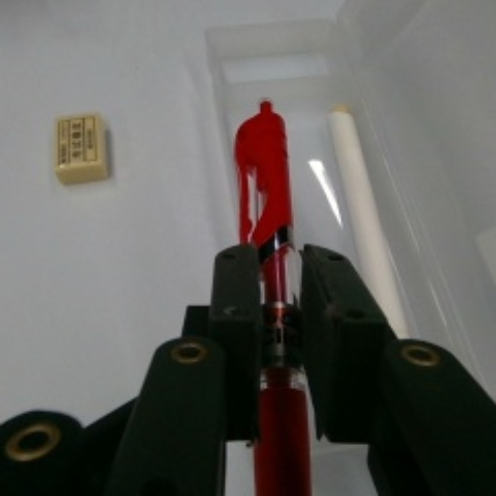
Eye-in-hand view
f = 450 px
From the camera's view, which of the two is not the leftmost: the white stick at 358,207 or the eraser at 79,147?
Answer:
The white stick
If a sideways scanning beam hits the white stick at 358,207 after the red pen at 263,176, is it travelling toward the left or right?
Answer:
Right
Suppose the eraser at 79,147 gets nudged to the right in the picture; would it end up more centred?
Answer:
Yes
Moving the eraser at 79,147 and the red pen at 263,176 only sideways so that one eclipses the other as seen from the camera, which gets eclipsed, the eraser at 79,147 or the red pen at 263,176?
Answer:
The eraser
